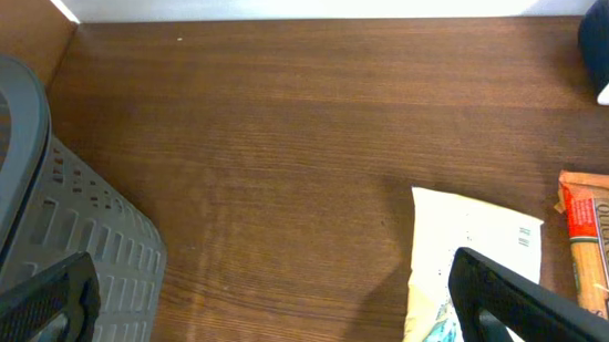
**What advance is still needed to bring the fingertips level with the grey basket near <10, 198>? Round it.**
Roughly 7 centimeters

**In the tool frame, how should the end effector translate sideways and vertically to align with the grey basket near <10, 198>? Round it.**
13 centimeters to the left, 3 centimeters down

